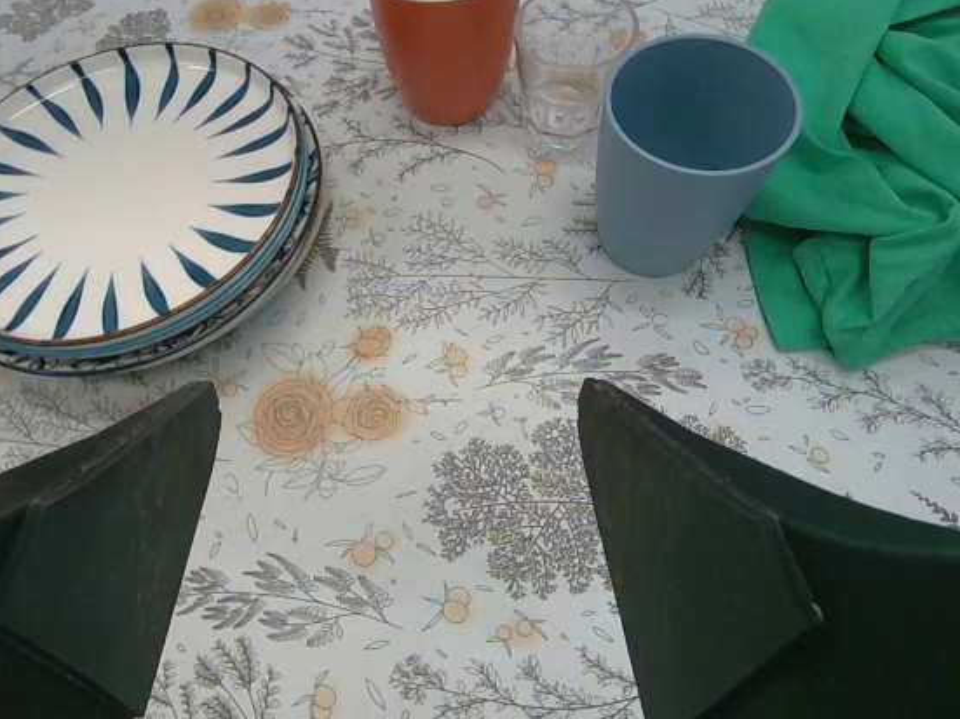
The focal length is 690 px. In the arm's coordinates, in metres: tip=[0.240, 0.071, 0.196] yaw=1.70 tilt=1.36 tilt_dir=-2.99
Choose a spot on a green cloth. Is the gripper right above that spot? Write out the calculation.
Green cloth: pixel (852, 241)
Going straight down, the gripper lands at: (446, 540)
Gap right in the picture ≈ 0.190 m
Gap up in the picture ≈ 0.119 m
Picture right, in the arm's axes = (cos(yaw), sin(yaw)) = (cos(1.70), sin(1.70)) = (-0.129, 0.992)
Picture up, in the arm's axes = (-sin(yaw), cos(yaw)) = (-0.992, -0.129)
Move = gap right × picture right + gap up × picture up = 0.190 × (-0.129, 0.992) + 0.119 × (-0.992, -0.129) = (-0.143, 0.173) m
Goal = tip + move = (0.240, 0.071) + (-0.143, 0.173) = (0.097, 0.244) m
Length of the move = √((-0.143)² + 0.173²) = 0.224 m
Lined up (within 0.02 m)? 0.224 ≥ 0.02, so no
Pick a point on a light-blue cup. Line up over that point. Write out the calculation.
Light-blue cup: pixel (703, 110)
Going straight down, the gripper lands at: (446, 540)
Gap right in the picture ≈ 0.129 m
Gap up in the picture ≈ 0.179 m
Picture right, in the arm's axes = (cos(yaw), sin(yaw)) = (cos(1.70), sin(1.70)) = (-0.129, 0.992)
Picture up, in the arm's axes = (-sin(yaw), cos(yaw)) = (-0.992, -0.129)
Move = gap right × picture right + gap up × picture up = 0.129 × (-0.129, 0.992) + 0.179 × (-0.992, -0.129) = (-0.194, 0.105) m
Goal = tip + move = (0.240, 0.071) + (-0.194, 0.105) = (0.046, 0.176) m
Length of the move = √((-0.194)² + 0.105²) = 0.221 m
Lined up before moving (within 0.02 m)? 0.221 ≥ 0.02, so no
